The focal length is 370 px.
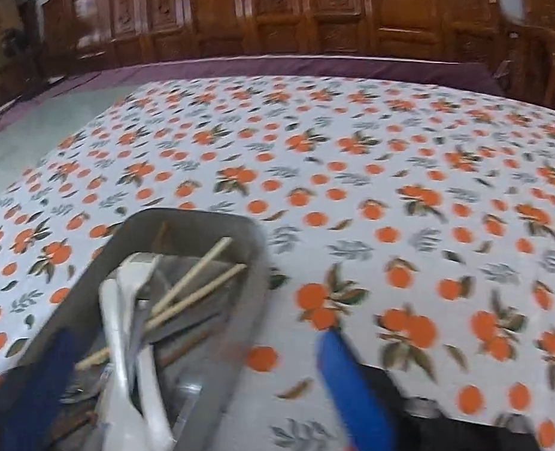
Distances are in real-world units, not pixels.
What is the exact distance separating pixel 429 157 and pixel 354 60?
0.823 metres

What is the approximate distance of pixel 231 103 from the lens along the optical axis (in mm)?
602

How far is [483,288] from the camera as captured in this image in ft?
0.885

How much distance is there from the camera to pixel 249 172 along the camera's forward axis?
0.426m

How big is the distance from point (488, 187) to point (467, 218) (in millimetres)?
73

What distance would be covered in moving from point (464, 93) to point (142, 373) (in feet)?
2.178

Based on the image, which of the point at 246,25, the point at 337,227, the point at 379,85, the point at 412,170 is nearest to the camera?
the point at 337,227

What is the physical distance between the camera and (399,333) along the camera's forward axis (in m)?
0.249

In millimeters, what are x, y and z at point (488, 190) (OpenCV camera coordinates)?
(241, -40, 368)

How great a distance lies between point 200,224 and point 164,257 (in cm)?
5.8

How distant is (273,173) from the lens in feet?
1.371

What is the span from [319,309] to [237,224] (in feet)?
0.292

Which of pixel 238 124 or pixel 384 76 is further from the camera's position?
pixel 384 76

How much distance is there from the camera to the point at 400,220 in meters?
0.341

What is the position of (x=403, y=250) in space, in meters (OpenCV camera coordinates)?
(0.112, 0.020, 0.312)

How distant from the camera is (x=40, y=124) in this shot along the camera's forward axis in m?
0.700

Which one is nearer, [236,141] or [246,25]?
[236,141]

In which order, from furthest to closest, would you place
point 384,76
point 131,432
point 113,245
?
point 384,76 > point 113,245 > point 131,432

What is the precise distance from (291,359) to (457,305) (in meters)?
0.137

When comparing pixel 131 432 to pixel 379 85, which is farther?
pixel 379 85

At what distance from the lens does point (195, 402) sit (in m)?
0.167

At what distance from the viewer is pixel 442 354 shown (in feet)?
0.759

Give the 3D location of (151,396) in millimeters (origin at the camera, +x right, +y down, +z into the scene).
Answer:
(-72, 103, 196)
